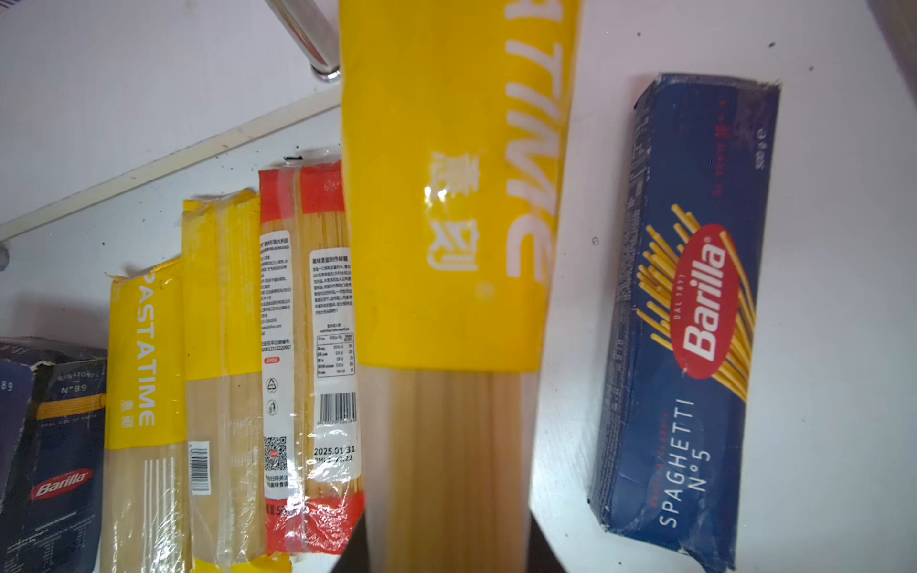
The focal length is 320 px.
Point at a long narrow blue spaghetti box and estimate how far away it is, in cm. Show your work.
Position in the image: (664, 498)
Edge pixels: (660, 546), (705, 76)
Size in the image = √((705 − 660)² + (546 − 76)²) = 472 px
Physical size ≈ 26.5 cm
Distance from the camera = focal length × physical size ÷ size in the image = 320 × 26.5 ÷ 472 = 18.0 cm
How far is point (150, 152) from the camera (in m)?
0.247
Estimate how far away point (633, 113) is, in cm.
24.1
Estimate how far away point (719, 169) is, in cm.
19.1
